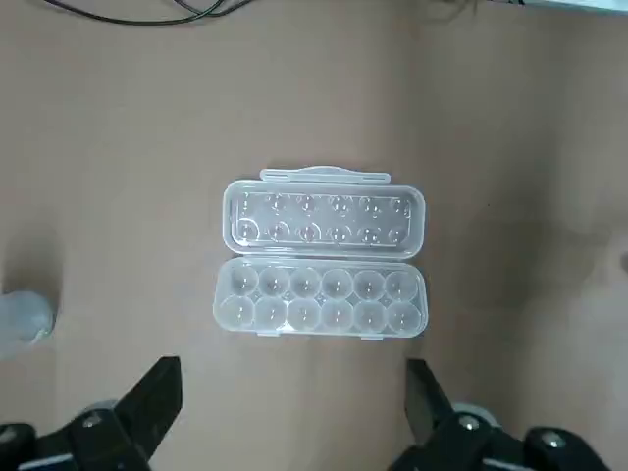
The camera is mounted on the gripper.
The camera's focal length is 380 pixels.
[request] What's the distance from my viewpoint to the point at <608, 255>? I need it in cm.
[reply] I'd say 58.7cm.
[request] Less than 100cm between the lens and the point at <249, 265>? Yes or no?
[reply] yes
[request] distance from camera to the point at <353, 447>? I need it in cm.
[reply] 60.7cm, roughly.
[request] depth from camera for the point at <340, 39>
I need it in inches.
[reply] The camera is 22.5in from the point at <340, 39>.
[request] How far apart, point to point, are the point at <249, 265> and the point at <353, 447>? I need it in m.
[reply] Best guess: 0.337m.
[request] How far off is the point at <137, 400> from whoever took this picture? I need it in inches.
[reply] Estimated at 4.3in.
